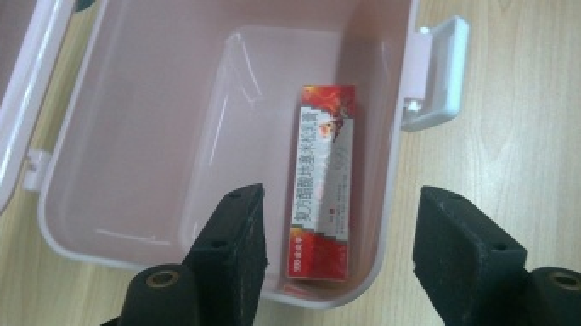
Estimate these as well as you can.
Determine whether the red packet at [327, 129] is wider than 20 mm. Yep.
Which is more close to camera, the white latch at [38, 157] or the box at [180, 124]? white latch
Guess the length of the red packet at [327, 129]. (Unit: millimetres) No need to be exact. 141
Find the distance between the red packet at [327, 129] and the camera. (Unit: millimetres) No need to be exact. 267
